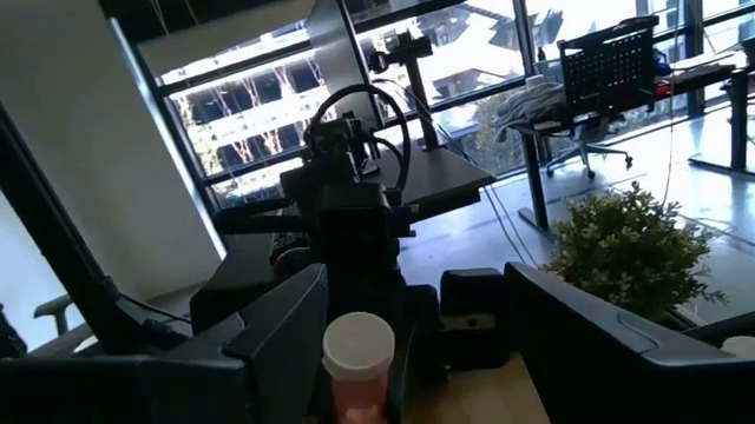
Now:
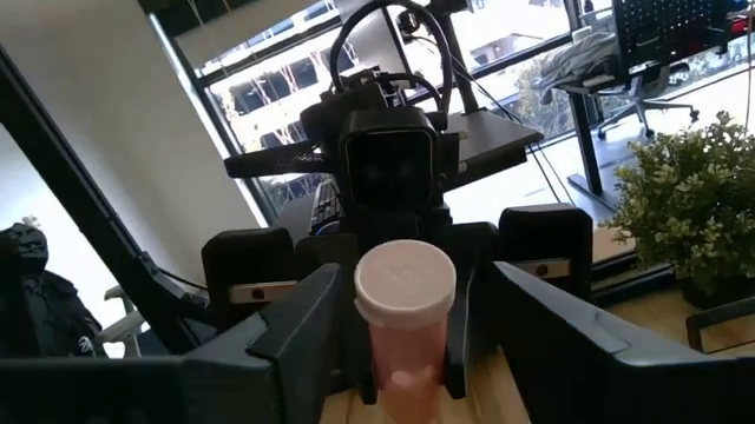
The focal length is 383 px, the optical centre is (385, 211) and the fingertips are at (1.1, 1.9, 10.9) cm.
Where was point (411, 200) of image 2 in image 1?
[370, 261]
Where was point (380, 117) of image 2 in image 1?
[347, 194]
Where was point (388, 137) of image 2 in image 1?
[353, 211]
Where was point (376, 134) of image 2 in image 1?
[344, 209]
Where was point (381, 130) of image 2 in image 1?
[348, 206]
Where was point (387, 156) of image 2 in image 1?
[352, 225]
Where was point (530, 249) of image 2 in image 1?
[464, 303]
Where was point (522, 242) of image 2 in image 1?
[457, 298]
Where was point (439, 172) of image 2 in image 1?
[394, 238]
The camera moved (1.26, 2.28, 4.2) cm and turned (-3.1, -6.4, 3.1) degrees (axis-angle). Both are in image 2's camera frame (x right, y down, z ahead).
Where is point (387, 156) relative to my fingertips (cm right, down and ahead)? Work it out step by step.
Same point in image 1: (352, 225)
Lens distortion: small
With the camera's turn undone = (352, 225) rotated by (3.1, 6.4, -3.1) degrees = (395, 205)
Disparity in y = 205 − 156 = 49 px
Pixels from centre = 205 − 211 = -6 px
Depth = (focal length × move down − pixels from centre × move ahead) ÷ disparity = (383 × 2.28 − (-6) × 4.2) ÷ 49 = (873.24 − (-25.2)) ÷ 49 = 898.44 ÷ 49 = 18.3 cm
Right of the camera = (x − centre x) × depth ÷ focal length = (387 − 385) × 18.3 ÷ 383 = 0.1 cm
Down from the camera = (y − centre y) × depth ÷ focal length = (156 − 211) × 18.3 ÷ 383 = -2.6 cm
From the fingertips = (right, down, depth) − fingertips = (0.1, -2.6, 18.3) − (1.1, 1.9, 10.9) = (-1.0, -4.5, 7.4) cm
If I closed now, would that point be between the fingertips? no
